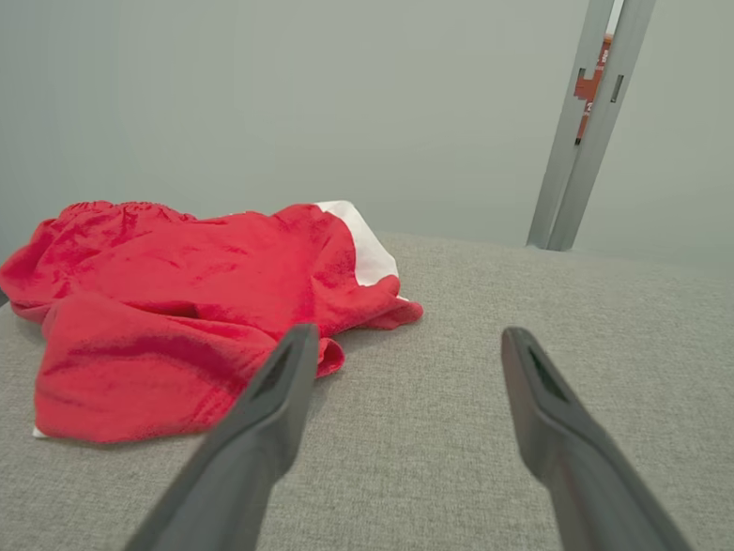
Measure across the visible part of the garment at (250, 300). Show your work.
Physical span ≈ 18.4 cm
Edges: (42, 330), (398, 280)
Span in pixels = √((398 − 42)² + (330 − 280)²) = 359 px
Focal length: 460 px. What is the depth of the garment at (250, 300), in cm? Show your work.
Distance = focal length × physical span ÷ span in pixels = 460 × 18.4 ÷ 359 = 23.6 cm
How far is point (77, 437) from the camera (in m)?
0.202
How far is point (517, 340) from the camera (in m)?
0.099
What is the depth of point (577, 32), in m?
0.575
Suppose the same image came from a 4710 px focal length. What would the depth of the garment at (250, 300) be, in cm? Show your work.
Distance = focal length × physical span ÷ span in pixels = 4710 × 18.4 ÷ 359 = 241.4 cm
